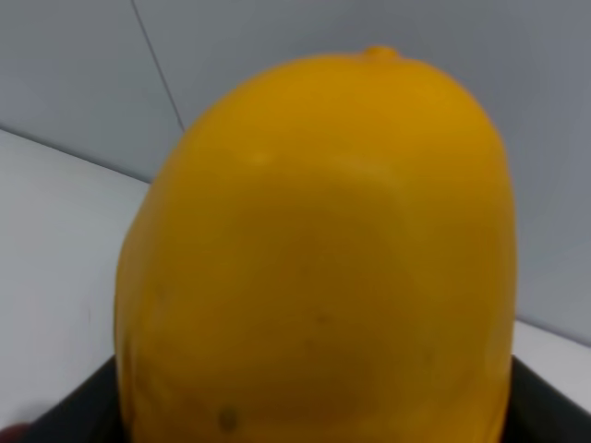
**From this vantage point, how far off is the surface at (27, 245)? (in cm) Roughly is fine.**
58 cm

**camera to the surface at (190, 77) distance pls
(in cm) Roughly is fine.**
42 cm

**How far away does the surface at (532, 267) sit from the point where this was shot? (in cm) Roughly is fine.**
41 cm

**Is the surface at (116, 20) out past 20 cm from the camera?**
yes

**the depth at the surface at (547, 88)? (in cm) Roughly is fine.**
29 cm

